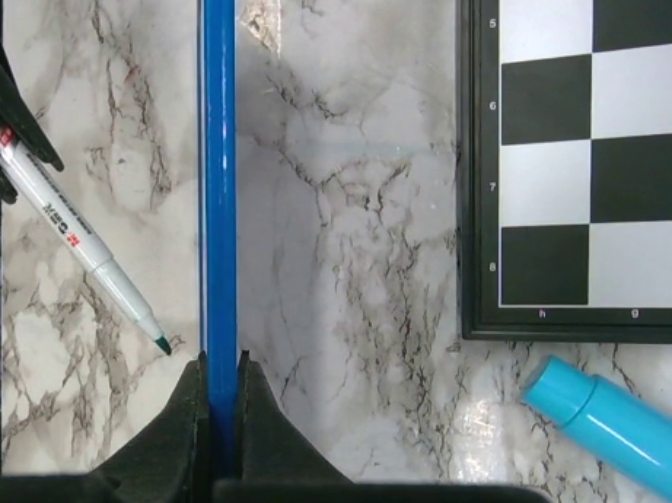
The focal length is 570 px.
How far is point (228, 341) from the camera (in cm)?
11.0
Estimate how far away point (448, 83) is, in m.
0.276
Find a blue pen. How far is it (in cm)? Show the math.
Location: (610, 422)
Endpoints: (615, 466), (653, 409)
Span in the image = sqrt((653 - 615)^2 + (466 - 409)^2) = 69 px
Physical span ≈ 2.9 cm
Depth = focal length * physical span / span in the image = 570 * 2.9 / 69 = 24.0 cm
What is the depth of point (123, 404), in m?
0.343
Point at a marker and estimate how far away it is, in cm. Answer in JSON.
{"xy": [26, 174], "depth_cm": 17.1}
